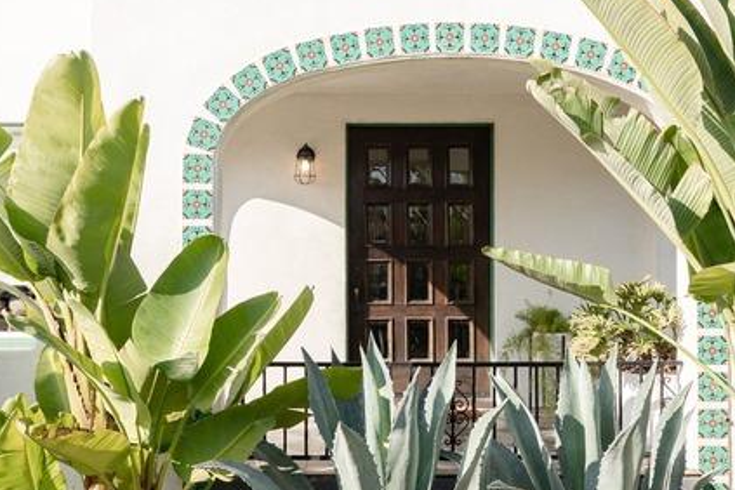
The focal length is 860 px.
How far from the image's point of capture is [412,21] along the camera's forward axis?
16.1ft

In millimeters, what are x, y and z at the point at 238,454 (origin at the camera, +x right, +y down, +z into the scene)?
(-573, 925, 3828)

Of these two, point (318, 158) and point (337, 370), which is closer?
point (337, 370)

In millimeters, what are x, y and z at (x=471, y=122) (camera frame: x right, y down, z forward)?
(843, -1005, 7070)

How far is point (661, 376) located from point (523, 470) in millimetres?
1433

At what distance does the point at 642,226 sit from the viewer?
280 inches

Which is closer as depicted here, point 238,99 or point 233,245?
point 238,99

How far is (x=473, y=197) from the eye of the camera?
719 cm

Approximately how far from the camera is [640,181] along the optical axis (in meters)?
3.94

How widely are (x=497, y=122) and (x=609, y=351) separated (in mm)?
2428

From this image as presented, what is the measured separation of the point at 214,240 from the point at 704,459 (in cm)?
302

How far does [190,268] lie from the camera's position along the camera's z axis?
3551mm

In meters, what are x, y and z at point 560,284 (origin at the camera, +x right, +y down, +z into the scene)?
(0.89, 0.18, 4.11)

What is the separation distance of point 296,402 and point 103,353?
941 mm

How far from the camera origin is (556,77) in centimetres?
387

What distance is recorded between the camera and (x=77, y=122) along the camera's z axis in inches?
138

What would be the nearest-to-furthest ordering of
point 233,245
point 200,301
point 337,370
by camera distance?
point 200,301, point 337,370, point 233,245

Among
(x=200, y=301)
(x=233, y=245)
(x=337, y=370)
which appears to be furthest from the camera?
(x=233, y=245)

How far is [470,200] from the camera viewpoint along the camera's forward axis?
23.6 feet

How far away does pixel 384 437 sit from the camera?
3920 mm

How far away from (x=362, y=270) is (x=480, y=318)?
105cm

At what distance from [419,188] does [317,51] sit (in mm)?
2463
